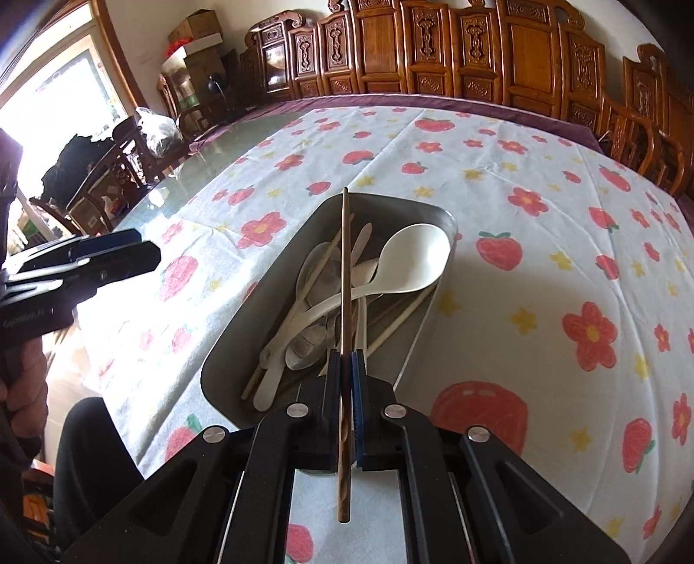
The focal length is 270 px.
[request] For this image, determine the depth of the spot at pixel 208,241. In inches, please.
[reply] Approximately 13.4 inches.
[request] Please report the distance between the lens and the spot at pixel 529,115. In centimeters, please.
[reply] I'd estimate 67.1 centimeters.
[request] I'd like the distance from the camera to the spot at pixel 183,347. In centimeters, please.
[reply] That's 24.2 centimeters.
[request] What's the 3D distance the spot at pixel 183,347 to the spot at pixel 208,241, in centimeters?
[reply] Roughly 16.6 centimeters in a straight line.
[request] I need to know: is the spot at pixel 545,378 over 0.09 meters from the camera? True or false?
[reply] true
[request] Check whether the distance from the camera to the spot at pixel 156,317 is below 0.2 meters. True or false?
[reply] false
